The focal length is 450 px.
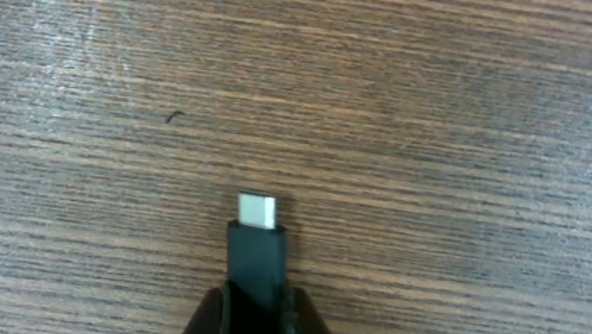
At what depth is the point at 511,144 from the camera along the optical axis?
97 mm

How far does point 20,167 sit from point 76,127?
1.5cm

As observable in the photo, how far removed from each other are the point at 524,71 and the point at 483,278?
44 mm

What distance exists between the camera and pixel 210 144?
0.09 m

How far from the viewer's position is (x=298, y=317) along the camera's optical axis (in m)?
0.08

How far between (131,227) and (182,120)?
25mm

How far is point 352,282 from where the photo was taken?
3.90 inches

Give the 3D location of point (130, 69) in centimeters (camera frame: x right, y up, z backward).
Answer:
(-3.4, 2.0, -8.9)

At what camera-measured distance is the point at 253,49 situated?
90mm

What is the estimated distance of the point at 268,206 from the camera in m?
0.09

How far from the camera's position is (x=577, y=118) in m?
0.10

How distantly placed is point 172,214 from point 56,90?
0.115 ft

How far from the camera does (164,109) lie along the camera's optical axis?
9.1cm

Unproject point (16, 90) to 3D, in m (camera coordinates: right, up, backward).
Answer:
(-0.058, 0.016, -0.088)

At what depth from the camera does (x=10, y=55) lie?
0.09 metres

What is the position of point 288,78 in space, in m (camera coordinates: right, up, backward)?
(-0.002, 0.018, -0.092)

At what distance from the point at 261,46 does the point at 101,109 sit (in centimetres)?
3.5

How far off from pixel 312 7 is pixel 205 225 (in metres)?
0.05
